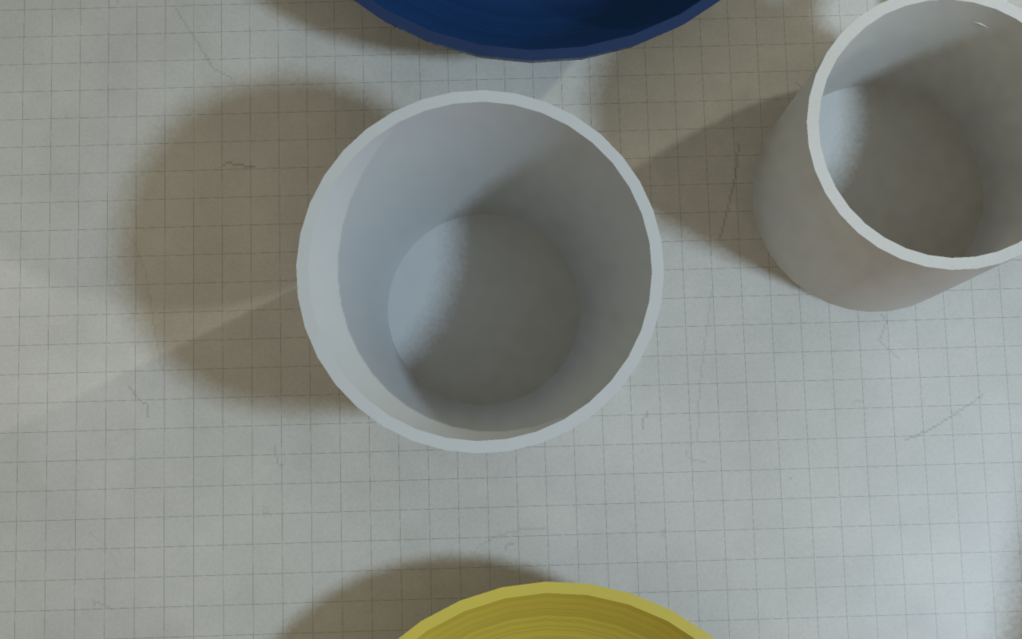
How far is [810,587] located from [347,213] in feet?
0.576

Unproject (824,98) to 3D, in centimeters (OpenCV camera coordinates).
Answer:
(9.6, -6.8, 43.1)

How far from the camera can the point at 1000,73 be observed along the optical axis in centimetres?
38.5

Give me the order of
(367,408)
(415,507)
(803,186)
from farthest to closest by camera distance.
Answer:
(415,507) > (803,186) > (367,408)

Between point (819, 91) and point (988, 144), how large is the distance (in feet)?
0.291

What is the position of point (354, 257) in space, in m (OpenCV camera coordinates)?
(-0.043, -0.017, 0.384)

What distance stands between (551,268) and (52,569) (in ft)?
0.566

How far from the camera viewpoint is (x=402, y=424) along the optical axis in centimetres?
34.4

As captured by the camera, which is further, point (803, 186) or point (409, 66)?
point (409, 66)

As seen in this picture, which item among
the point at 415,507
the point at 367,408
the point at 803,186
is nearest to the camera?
the point at 367,408

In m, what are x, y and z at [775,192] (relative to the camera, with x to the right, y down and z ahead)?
(0.075, -0.036, 0.397)

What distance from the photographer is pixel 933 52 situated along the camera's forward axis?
0.396 m

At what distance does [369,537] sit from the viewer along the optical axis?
1.368 feet

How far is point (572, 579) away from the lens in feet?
1.364

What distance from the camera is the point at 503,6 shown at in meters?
0.426

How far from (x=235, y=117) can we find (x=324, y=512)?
0.406 feet

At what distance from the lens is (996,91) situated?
0.395m

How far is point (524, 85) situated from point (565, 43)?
30 mm

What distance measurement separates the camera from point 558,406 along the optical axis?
366 millimetres

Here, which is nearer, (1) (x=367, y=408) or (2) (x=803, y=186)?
(1) (x=367, y=408)

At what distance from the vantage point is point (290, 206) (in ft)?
1.410

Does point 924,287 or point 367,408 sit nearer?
point 367,408

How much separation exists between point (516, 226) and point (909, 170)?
12.1 cm
